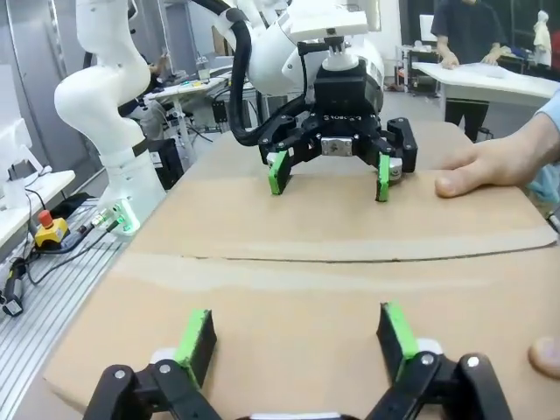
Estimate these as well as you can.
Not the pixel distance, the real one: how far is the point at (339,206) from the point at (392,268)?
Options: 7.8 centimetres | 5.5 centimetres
7.8 centimetres
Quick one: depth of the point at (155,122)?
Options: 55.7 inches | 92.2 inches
92.2 inches
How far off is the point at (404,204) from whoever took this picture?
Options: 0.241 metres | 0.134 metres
0.241 metres
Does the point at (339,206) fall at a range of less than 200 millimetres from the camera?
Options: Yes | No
No
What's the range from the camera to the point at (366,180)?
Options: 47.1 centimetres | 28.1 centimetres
28.1 centimetres
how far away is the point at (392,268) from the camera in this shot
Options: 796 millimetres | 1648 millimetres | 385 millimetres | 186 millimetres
186 millimetres
